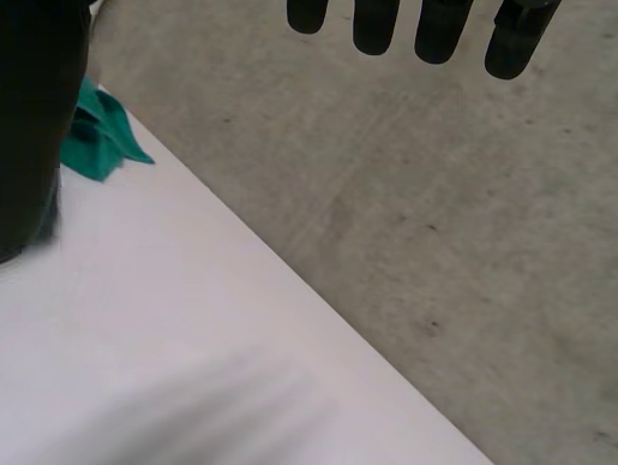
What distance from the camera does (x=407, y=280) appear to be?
608 mm

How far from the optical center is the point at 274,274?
61.4 centimetres

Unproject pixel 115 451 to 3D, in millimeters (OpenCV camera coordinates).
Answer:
(-108, 122, 259)

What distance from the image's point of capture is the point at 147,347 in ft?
1.124

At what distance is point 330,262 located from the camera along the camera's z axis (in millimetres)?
652

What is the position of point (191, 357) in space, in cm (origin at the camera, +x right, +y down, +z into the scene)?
(-9.2, 9.7, 36.7)

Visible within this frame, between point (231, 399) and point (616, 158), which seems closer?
point (231, 399)

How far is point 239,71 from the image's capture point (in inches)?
28.18

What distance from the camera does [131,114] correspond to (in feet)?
2.648

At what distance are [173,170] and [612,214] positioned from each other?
56.7 cm

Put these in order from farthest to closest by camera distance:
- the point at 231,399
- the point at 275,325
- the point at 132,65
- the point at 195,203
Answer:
the point at 132,65, the point at 195,203, the point at 275,325, the point at 231,399

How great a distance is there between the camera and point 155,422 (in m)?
0.292

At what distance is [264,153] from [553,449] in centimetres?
51.6

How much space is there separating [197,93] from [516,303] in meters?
0.553

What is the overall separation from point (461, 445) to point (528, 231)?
10.07 inches

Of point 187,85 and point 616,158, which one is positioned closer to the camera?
point 616,158

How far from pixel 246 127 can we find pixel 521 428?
53.2 centimetres

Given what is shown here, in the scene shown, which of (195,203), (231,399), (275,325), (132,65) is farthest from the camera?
(132,65)

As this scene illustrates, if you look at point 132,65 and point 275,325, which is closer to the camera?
point 275,325

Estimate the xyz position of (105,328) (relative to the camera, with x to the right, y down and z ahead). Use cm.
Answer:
(-14.5, 6.8, 33.1)

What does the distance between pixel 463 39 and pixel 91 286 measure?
1.650ft

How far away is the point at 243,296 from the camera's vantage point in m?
0.508

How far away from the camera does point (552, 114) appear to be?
21.21 inches
